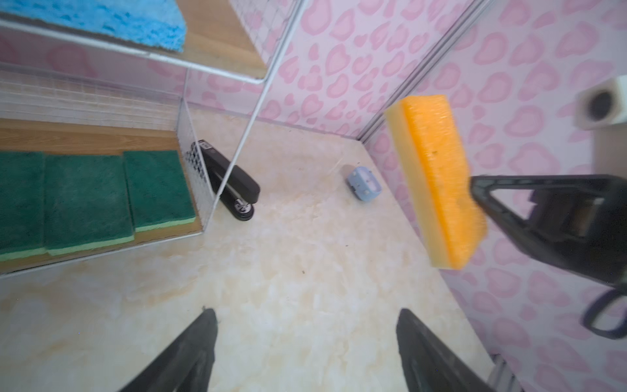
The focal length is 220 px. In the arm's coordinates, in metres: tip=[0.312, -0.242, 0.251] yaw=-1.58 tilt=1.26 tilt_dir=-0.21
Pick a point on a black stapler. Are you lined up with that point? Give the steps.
Black stapler: pixel (240, 195)
Where the gripper would land if lowered vertically: (192, 377)
Gap right in the image ≈ 0.002 m
Gap up in the image ≈ 0.239 m
Image right, in the arm's axes = (cos(yaw), sin(yaw)) = (cos(-1.58), sin(-1.58)) = (-0.009, -1.000)
Image up, in the arm's axes = (-sin(yaw), cos(yaw)) = (1.000, -0.009)
Move = gap right × image right + gap up × image up = 0.002 × (-0.009, -1.000) + 0.239 × (1.000, -0.009) = (0.239, -0.004) m
Goal = tip + move = (0.312, -0.242) + (0.239, -0.004) = (0.551, -0.246) m
Distance to move = √(0.239² + (-0.004)²) = 0.239 m
Lined up (within 0.02 m)? 0.239 ≥ 0.02, so no
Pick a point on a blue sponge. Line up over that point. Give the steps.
Blue sponge: pixel (147, 22)
Where the gripper would land if lowered vertically: (192, 377)
Gap right in the image ≈ -0.106 m
Gap up in the image ≈ 0.110 m
Image right, in the arm's axes = (cos(yaw), sin(yaw)) = (cos(-1.58), sin(-1.58)) = (-0.009, -1.000)
Image up, in the arm's axes = (-sin(yaw), cos(yaw)) = (1.000, -0.009)
Move = gap right × image right + gap up × image up = -0.106 × (-0.009, -1.000) + 0.110 × (1.000, -0.009) = (0.111, 0.105) m
Goal = tip + move = (0.312, -0.242) + (0.111, 0.105) = (0.423, -0.137) m
Distance to move = √(0.111² + 0.105²) = 0.153 m
Already lined up (within 0.02 m)? 0.153 ≥ 0.02, so no
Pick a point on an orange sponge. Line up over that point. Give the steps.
Orange sponge: pixel (421, 123)
Where the gripper would land if lowered vertically: (192, 377)
Gap right in the image ≈ 0.060 m
Gap up in the image ≈ 0.111 m
Image right, in the arm's axes = (cos(yaw), sin(yaw)) = (cos(-1.58), sin(-1.58)) = (-0.009, -1.000)
Image up, in the arm's axes = (-sin(yaw), cos(yaw)) = (1.000, -0.009)
Move = gap right × image right + gap up × image up = 0.060 × (-0.009, -1.000) + 0.111 × (1.000, -0.009) = (0.110, -0.061) m
Goal = tip + move = (0.312, -0.242) + (0.110, -0.061) = (0.422, -0.303) m
Distance to move = √(0.110² + (-0.061)²) = 0.126 m
Already lined up (within 0.02 m)? 0.126 ≥ 0.02, so no
